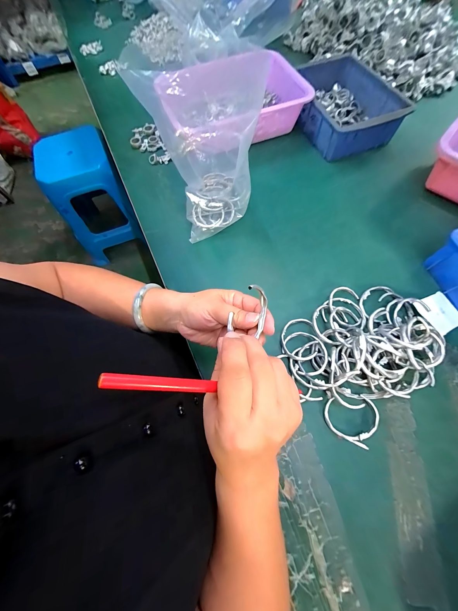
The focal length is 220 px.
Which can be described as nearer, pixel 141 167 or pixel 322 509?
pixel 322 509

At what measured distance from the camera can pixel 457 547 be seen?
0.833 ft

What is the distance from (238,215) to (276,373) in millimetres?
321

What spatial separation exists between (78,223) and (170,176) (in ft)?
2.582

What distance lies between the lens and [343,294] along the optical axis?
376 millimetres

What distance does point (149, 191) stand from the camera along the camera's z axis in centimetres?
48.4

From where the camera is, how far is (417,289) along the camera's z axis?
37.3 cm

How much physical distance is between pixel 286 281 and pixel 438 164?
1.162ft

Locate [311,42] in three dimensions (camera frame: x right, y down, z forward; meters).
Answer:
(0.236, -0.753, 0.644)

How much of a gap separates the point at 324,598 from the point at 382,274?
430 mm

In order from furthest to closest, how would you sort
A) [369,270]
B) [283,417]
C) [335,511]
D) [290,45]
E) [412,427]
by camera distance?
[290,45], [369,270], [412,427], [335,511], [283,417]

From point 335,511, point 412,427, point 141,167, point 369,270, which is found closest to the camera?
point 335,511

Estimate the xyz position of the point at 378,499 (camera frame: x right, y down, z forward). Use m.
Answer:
(0.180, 0.234, 0.272)

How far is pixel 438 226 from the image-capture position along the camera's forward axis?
0.418 m

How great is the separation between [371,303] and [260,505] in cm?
32.1

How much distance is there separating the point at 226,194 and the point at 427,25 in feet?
2.216

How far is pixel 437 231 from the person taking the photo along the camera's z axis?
41.3cm

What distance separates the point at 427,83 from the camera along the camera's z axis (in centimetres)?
55.2

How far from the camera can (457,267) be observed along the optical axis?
1.110 ft

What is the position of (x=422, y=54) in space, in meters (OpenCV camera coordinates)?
(0.474, -0.615, 0.550)

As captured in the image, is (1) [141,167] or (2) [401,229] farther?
(1) [141,167]

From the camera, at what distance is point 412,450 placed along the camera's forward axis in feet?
0.947

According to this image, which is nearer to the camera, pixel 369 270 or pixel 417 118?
pixel 369 270
